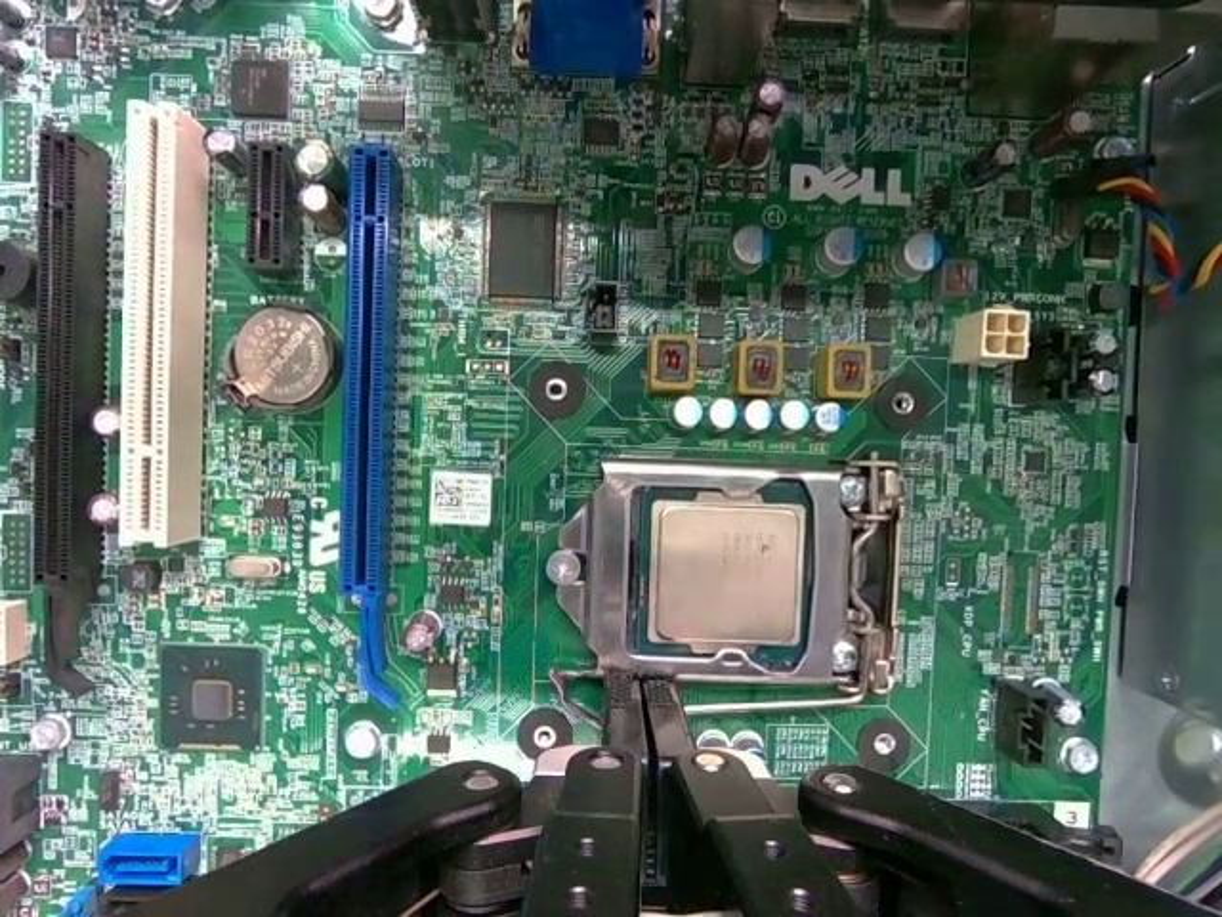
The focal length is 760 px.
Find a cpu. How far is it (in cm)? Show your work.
Pixel: (726, 568)
Opposite edges: (652, 575), (802, 575)
Size in the image = 802 − 652 = 150 px
Actual size ≈ 3.2 cm
Distance from the camera = focal length × actual size ÷ size in the image = 760 × 3.2 ÷ 150 = 16.2 cm
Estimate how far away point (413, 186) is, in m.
0.160
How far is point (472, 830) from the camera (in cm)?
9.8
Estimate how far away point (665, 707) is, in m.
0.145
